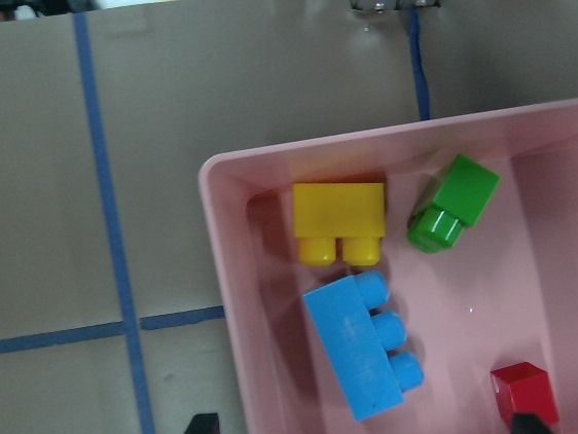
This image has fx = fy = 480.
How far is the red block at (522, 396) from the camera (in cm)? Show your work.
Actual span ≈ 4.2 cm
Edges: (497, 403), (552, 390)
Span in the image = √((552 − 497)² + (403 − 390)²) = 57 px
Depth = focal length × actual span / span in the image = 480 × 4.2 / 57 = 35.4 cm
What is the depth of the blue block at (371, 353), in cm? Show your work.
Actual span ≈ 9.3 cm
Edges: (340, 280), (393, 406)
Span in the image = √((393 − 340)² + (406 − 280)²) = 137 px
Depth = focal length × actual span / span in the image = 480 × 9.3 / 137 = 32.6 cm
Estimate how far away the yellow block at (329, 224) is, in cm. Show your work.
Actual span ≈ 6.3 cm
Edges: (294, 224), (385, 224)
Span in the image = 385 − 294 = 91 px
Depth = focal length × actual span / span in the image = 480 × 6.3 / 91 = 33.2 cm
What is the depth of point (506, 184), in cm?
36.9
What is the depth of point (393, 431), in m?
0.360
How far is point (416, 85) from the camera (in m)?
0.370
